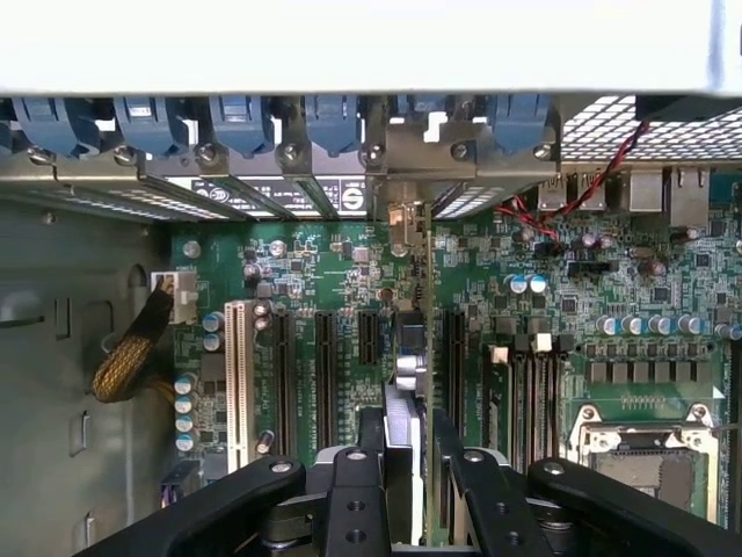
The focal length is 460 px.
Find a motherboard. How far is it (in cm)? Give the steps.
Pixel: (583, 347)
Edge pixels: (175, 350), (730, 350)
Apparent span = 730 − 175 = 555 px
True span ≈ 27.5 cm
Depth = focal length × true span / apparent span = 460 × 27.5 / 555 = 22.8 cm
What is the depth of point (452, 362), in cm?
22.0
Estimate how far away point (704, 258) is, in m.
0.22
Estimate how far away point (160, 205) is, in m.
0.16
